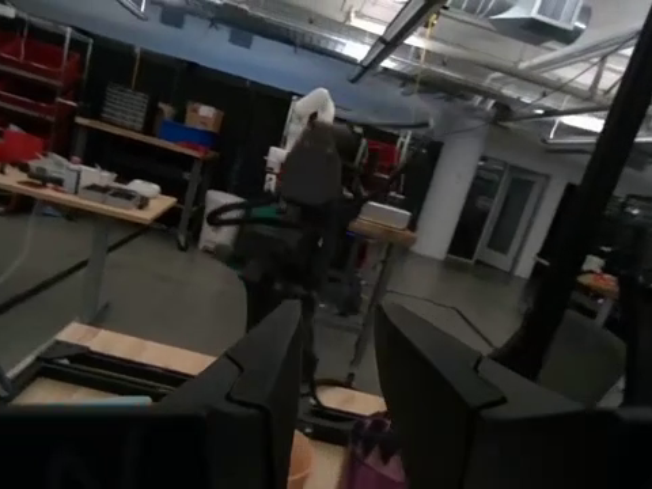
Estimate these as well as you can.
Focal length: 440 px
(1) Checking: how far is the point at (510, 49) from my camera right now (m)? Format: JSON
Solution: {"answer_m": 4.221}
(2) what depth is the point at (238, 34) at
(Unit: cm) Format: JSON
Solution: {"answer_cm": 480.2}
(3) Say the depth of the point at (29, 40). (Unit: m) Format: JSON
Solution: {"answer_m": 3.845}
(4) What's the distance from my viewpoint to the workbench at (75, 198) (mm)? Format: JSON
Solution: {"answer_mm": 1969}
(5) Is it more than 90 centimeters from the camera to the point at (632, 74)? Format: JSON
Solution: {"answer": false}
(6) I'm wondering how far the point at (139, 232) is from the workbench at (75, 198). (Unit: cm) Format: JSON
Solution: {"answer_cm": 256.5}
